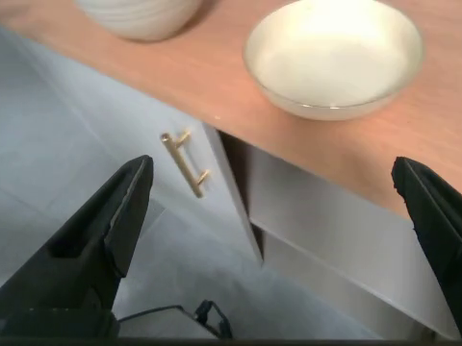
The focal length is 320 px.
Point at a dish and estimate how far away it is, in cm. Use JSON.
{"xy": [332, 56], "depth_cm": 27.3}
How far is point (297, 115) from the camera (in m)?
0.229
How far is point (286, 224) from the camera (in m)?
0.577
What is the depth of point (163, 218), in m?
1.078
